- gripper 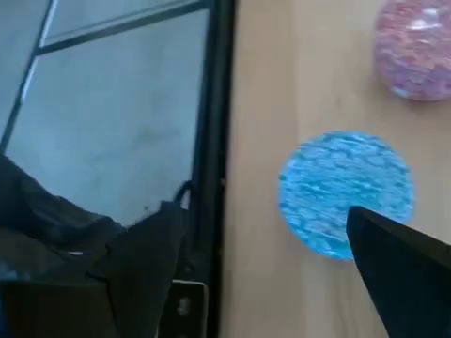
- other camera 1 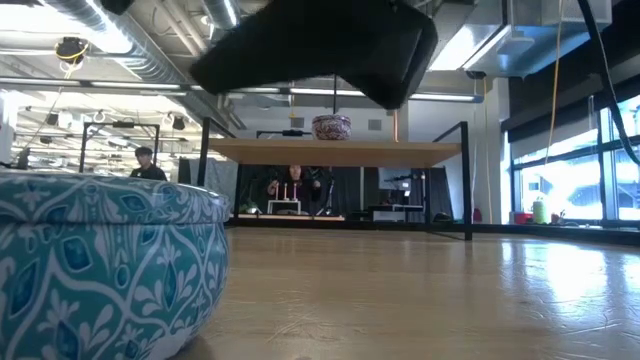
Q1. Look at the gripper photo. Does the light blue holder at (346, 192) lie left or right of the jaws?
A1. right

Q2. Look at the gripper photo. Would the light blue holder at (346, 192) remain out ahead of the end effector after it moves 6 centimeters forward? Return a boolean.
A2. false

